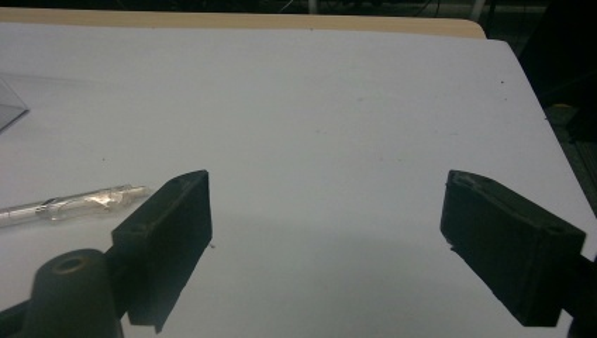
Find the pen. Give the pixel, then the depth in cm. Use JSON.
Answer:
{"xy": [71, 204], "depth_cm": 19.2}

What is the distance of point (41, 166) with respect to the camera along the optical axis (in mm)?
226

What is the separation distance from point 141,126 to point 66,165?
59 mm

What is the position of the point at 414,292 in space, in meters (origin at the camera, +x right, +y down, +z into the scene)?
(0.058, 0.061, 0.151)

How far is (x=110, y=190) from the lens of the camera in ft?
0.646

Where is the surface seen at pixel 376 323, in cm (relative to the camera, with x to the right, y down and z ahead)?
(3.7, 7.3, 14.3)

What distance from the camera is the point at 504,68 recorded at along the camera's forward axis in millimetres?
271

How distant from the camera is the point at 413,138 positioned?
22.0cm

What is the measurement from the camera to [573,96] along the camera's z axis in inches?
38.27

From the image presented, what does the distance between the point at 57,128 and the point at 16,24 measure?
0.956 ft

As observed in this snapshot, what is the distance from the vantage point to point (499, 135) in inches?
8.54

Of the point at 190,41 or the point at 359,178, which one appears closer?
the point at 359,178

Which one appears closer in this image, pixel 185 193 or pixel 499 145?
pixel 185 193

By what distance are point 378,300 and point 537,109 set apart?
200 millimetres

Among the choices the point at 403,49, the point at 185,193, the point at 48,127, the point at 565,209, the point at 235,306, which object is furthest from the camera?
the point at 403,49

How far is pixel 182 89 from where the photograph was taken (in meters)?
0.280

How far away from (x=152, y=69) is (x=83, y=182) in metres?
0.145

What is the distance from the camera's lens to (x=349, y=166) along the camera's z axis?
207 millimetres
